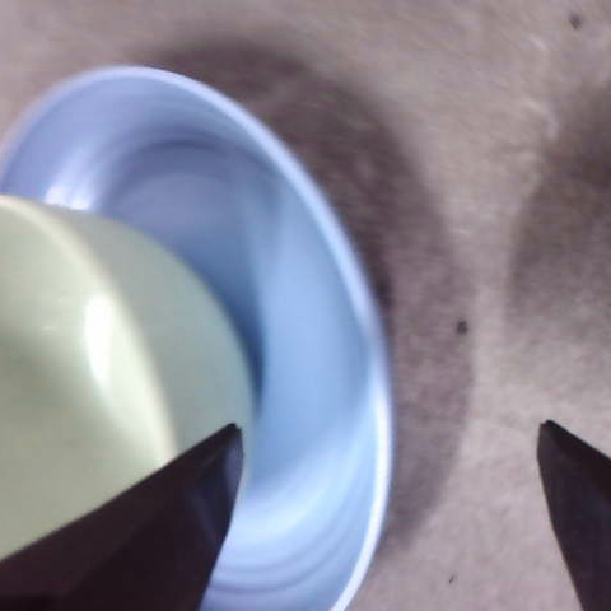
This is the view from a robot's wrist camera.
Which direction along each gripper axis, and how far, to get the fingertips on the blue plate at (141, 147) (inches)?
3.4 left; 2.0 up; 4.0 forward

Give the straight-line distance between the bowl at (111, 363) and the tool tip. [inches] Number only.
5.9

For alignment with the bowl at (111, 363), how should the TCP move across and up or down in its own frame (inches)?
4.3 left; 1.2 down

